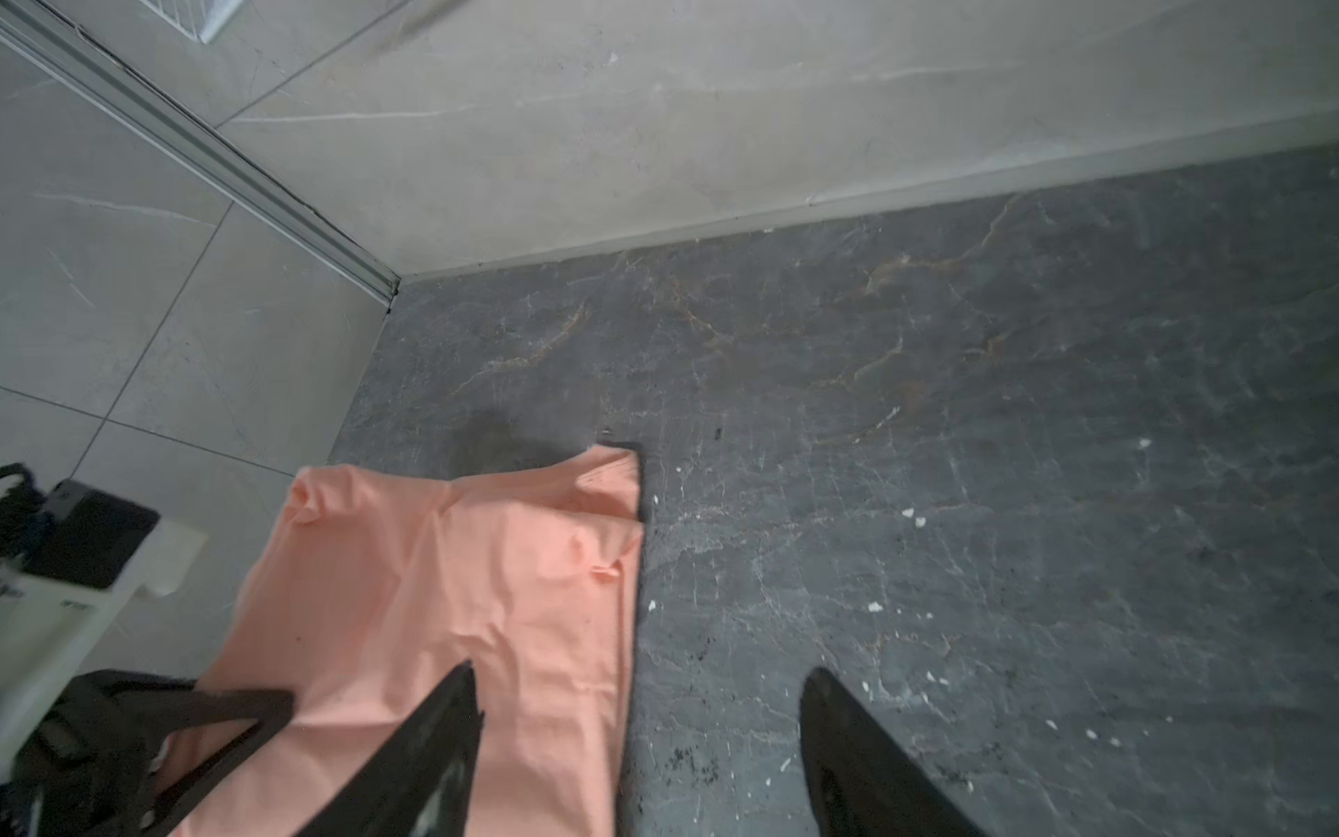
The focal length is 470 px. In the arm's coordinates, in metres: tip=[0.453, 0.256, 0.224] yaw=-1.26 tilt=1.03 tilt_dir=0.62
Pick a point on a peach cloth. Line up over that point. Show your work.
Peach cloth: pixel (406, 577)
Where the gripper would land: (808, 682)
Gap right in the picture ≈ -0.235 m
Gap up in the picture ≈ 0.062 m
Picture right, in the arm's axes = (cos(yaw), sin(yaw)) = (cos(-1.26), sin(-1.26)) = (0.306, -0.952)
Picture up, in the arm's axes = (-sin(yaw), cos(yaw)) = (0.952, 0.306)
Move = gap right * picture right + gap up * picture up = -0.235 * (0.306, -0.952) + 0.062 * (0.952, 0.306) = (-0.013, 0.243) m
Goal = tip + move = (0.453, 0.256) + (-0.013, 0.243) = (0.440, 0.499) m
Length of the move = sqrt((-0.013)^2 + 0.243^2) = 0.243 m
Lined up to begin with (within 0.02 m)? 0.243 >= 0.02, so no
